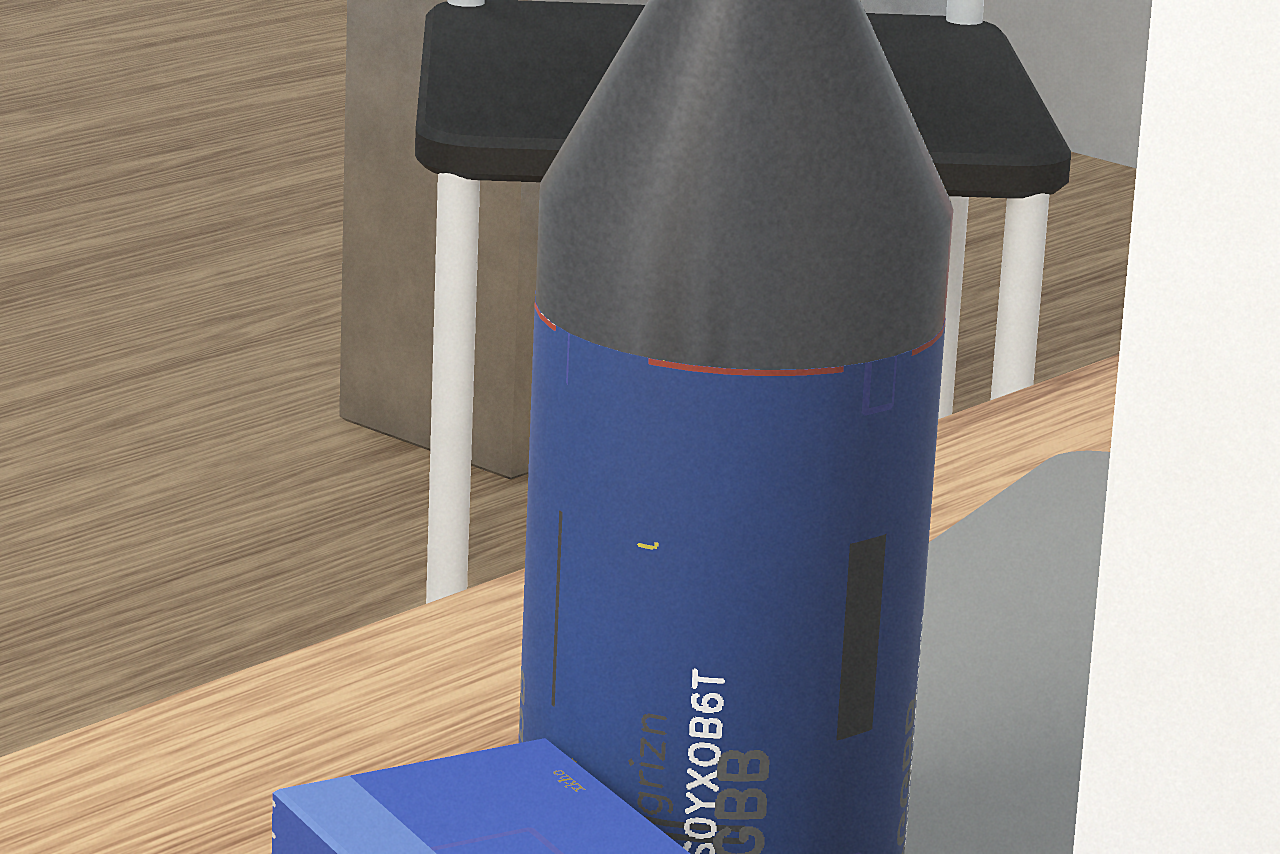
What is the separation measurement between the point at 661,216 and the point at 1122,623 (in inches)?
4.55

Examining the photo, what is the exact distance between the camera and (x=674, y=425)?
0.516 meters

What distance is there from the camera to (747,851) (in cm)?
53.6

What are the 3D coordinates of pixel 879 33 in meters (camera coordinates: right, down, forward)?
(0.179, -0.295, 2.730)

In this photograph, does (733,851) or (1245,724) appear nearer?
(1245,724)

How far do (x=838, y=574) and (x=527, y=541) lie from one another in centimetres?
5.1

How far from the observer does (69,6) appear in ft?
15.451

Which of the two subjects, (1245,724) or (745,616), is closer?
(1245,724)

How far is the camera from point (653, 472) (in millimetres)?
519

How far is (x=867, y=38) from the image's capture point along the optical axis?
0.520m

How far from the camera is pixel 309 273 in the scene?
365.2 cm

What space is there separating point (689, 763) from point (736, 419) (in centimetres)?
5.4

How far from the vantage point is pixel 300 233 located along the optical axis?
12.414 feet

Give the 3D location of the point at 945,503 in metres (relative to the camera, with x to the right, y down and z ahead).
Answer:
(0.063, 0.016, 0.755)

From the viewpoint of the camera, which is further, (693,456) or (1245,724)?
(693,456)

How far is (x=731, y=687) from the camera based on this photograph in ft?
1.730

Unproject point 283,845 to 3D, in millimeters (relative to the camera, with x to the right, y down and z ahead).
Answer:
(-51, 60, 522)

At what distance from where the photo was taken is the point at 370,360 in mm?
3193

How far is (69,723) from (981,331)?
1260mm

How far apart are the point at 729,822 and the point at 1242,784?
0.132 m
